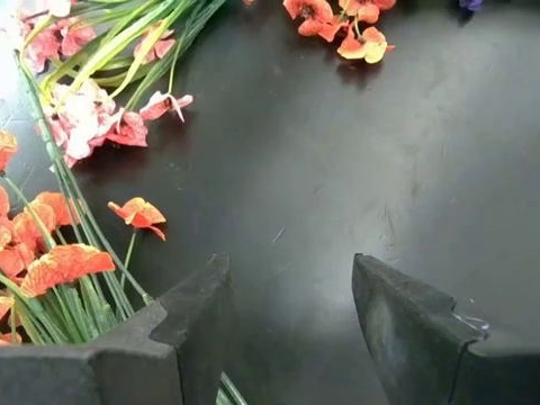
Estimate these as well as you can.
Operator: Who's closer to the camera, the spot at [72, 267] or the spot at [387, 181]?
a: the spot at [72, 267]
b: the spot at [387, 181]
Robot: a
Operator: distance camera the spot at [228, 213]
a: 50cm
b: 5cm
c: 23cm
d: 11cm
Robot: c
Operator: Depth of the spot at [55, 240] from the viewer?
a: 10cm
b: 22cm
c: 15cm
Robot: b
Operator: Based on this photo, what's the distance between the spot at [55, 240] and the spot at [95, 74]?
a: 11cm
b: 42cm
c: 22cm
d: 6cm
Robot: a
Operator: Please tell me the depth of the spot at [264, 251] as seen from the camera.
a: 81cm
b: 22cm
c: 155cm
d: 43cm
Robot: b
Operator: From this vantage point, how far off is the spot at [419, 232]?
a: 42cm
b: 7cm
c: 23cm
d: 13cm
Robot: c
